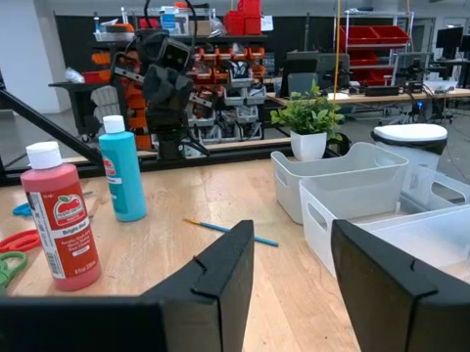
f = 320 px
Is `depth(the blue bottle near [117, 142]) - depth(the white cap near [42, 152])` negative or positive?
positive
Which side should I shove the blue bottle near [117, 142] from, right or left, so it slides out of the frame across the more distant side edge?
left
